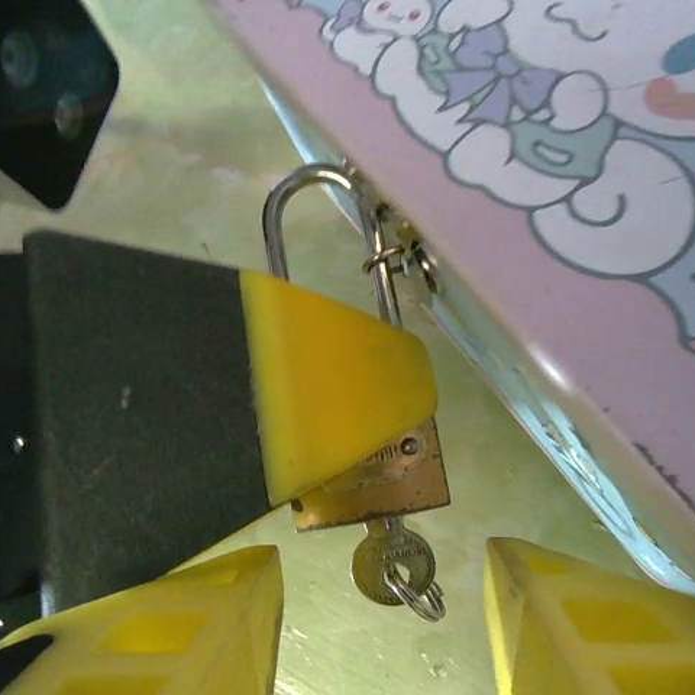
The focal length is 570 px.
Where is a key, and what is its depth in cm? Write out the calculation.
Location: (391, 549)
Endpoints: (352, 561), (435, 561)
Size in pixels = 435 - 352 = 83 px
True size ≈ 1.6 cm
Depth = focal length * true size / size in pixels = 570 * 1.6 / 83 = 11.0 cm
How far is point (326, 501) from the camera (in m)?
0.10
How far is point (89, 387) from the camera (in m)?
0.08
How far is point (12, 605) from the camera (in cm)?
8.3
